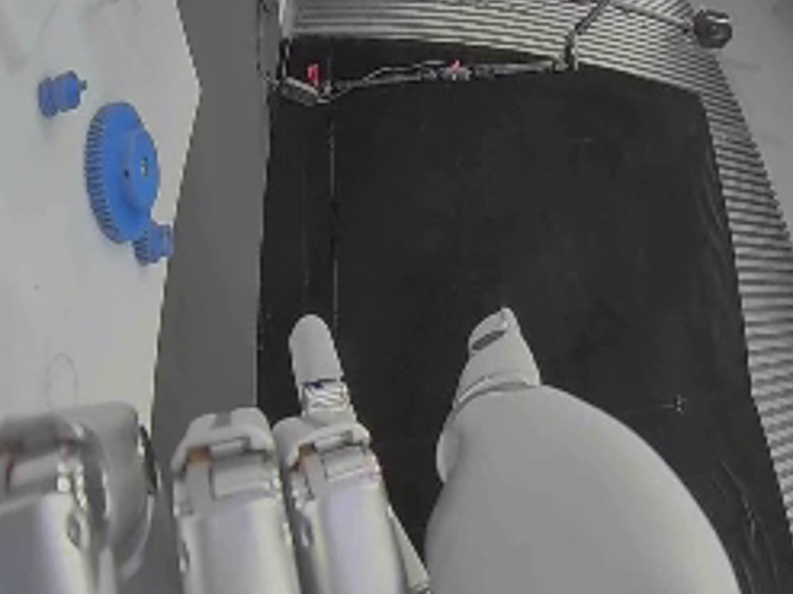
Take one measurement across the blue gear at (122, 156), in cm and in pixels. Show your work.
Physical size ≈ 5.9 cm
Edge pixels: (122, 104), (122, 242)
Size in pixels = 242 - 104 = 138 px
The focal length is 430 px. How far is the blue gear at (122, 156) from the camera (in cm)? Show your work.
Depth = focal length * physical size / size in pixels = 430 * 5.9 / 138 = 18.4 cm
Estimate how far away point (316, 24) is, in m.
0.973
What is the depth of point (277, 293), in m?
0.829
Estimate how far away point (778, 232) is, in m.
1.356
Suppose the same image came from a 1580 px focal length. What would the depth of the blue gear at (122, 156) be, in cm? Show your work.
Depth = focal length * physical size / size in pixels = 1580 * 5.9 / 138 = 67.6 cm
